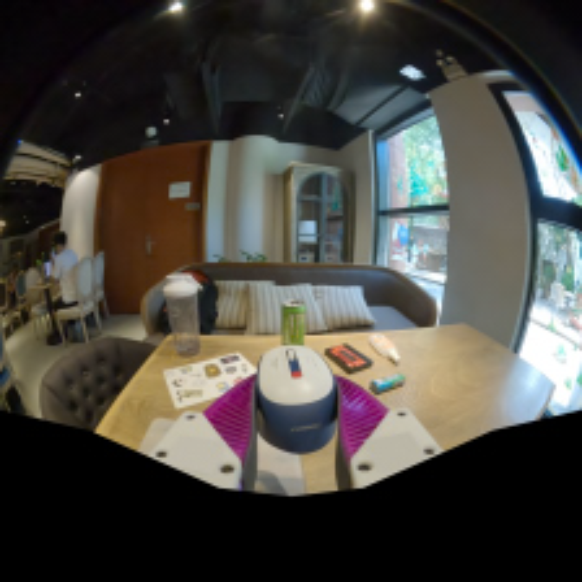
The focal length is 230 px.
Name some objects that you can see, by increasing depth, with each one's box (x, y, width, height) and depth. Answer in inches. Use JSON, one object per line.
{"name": "white plastic object", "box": [148, 411, 94, 80], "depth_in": 2.7}
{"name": "white plastic object", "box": [351, 408, 91, 80], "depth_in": 2.8}
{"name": "blue battery", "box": [372, 374, 33, 21], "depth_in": 16.7}
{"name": "white sticker sheet", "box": [164, 353, 93, 55], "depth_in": 17.1}
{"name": "green can", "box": [281, 299, 26, 47], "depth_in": 21.1}
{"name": "black and red box", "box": [325, 343, 49, 31], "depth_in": 21.9}
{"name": "white plastic object", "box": [369, 333, 31, 31], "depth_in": 24.3}
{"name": "striped pillow", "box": [247, 283, 80, 52], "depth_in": 53.0}
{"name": "striped pillow", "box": [314, 286, 60, 44], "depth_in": 55.0}
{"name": "black backpack", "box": [158, 270, 60, 65], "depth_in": 55.2}
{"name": "striped pillow", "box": [216, 281, 57, 49], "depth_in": 58.0}
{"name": "gray sofa", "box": [140, 262, 296, 81], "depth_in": 60.4}
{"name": "glass door cabinet", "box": [283, 164, 70, 98], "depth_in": 102.2}

